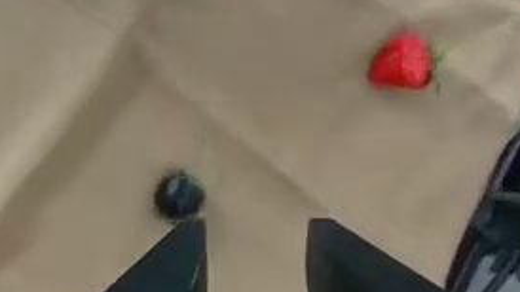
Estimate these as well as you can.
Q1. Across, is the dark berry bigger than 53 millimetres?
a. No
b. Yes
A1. a. No

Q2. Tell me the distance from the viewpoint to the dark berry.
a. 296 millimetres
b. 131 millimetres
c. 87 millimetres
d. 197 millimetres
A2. a. 296 millimetres

